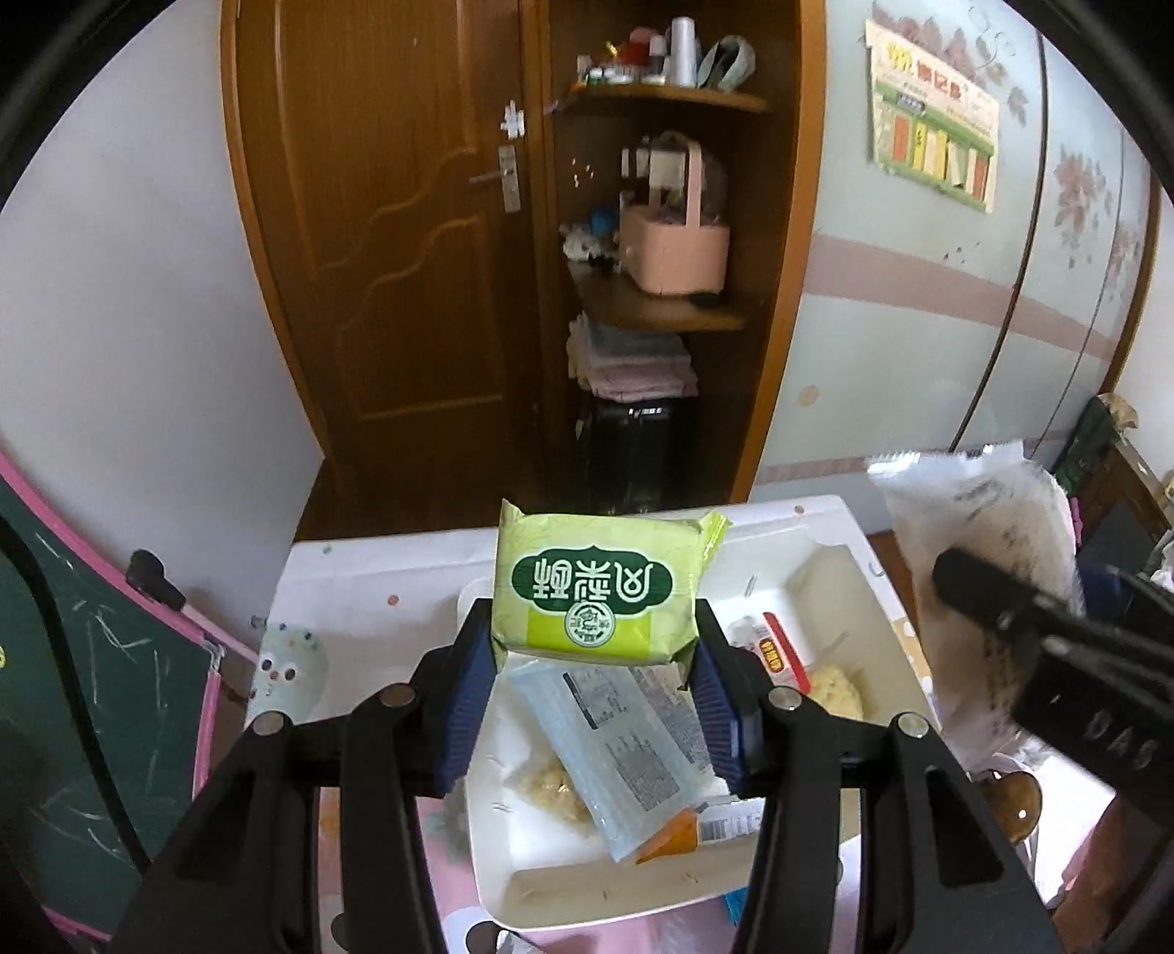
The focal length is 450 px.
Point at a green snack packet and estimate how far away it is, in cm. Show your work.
Pixel: (599, 588)
Edge pixels: (494, 581), (697, 590)
Span in the image = √((697 - 494)² + (590 - 581)²) = 203 px
True span ≈ 4.9 cm
Depth = focal length · true span / span in the image = 450 · 4.9 / 203 = 10.9 cm
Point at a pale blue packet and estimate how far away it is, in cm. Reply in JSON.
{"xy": [624, 742], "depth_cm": 26.1}
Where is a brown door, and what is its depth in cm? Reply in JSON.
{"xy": [389, 221], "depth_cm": 99.7}
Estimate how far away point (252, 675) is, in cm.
78.9
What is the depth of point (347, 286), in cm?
110.4
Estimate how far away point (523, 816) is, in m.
0.27
